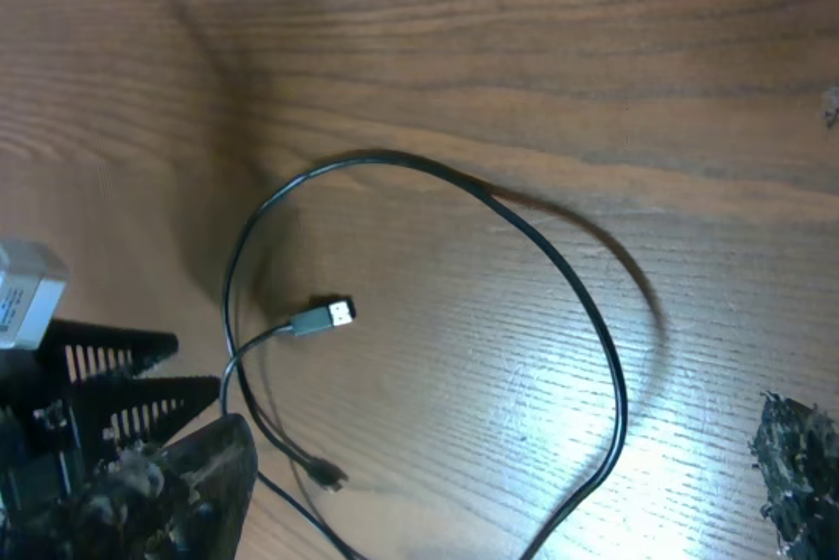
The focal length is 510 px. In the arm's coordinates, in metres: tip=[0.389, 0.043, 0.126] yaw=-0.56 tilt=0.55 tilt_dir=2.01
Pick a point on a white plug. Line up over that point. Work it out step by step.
White plug: pixel (31, 266)
Going straight down, the gripper lands at: (640, 319)
Offset right in the picture ≈ -0.241 m
Offset up in the picture ≈ 0.020 m
Picture right, in the arm's axes = (cos(yaw), sin(yaw)) = (cos(-0.56), sin(-0.56)) = (0.847, -0.531)
Picture up, in the arm's axes = (-sin(yaw), cos(yaw)) = (0.531, 0.847)
Move = offset right * picture right + offset up * picture up = -0.241 * (0.847, -0.531) + 0.020 * (0.531, 0.847) = (-0.194, 0.145) m
New position = tip + move = (0.389, 0.043) + (-0.194, 0.145) = (0.195, 0.188) m
Distance to move = sqrt((-0.194)^2 + 0.145^2) = 0.242 m
Lined up to begin with (within 0.02 m)? 0.242 >= 0.02, so no
